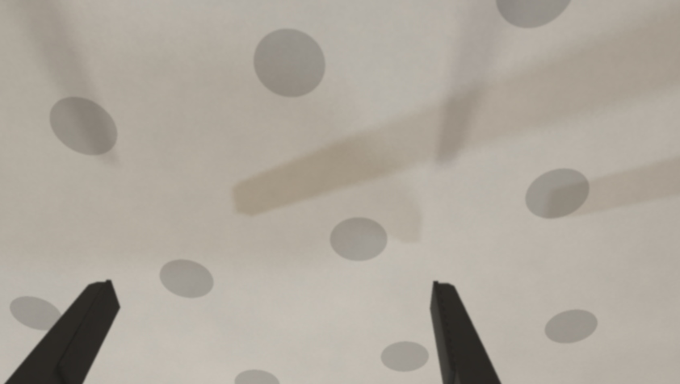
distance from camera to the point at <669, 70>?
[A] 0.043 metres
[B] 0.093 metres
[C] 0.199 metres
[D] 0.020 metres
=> B
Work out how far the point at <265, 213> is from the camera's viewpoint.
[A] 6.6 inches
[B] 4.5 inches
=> B
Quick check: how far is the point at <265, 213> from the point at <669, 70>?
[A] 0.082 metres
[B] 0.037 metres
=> A
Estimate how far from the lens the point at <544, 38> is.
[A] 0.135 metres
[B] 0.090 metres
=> B
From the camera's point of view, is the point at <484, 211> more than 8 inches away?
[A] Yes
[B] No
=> B
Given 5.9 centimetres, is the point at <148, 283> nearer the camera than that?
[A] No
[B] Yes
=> A
